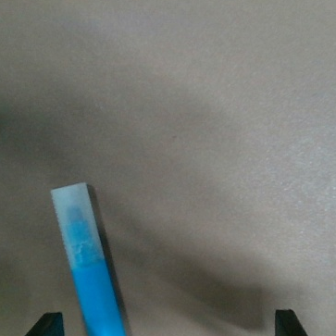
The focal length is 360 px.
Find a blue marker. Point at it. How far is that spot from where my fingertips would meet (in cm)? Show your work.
Where the fingertips would meet: pixel (170, 317), depth ~ 16.4 cm
Blue marker: pixel (99, 301), depth ~ 15.1 cm
Ahead = object depth - fingertip depth = 15.1 - 16.4 = -1.3 cm
Right of the fingertips ~ -2.9 cm
Down from the fingertips ~ -1.2 cm
Total distance = sqrt(ahead**2 + right**2 + down**2) = sqrt((-1.3)**2 + (-2.9)**2 + (-1.2)**2) = 3.4 cm
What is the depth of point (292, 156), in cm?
15.2
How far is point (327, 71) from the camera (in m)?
0.149
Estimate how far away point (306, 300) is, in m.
0.157
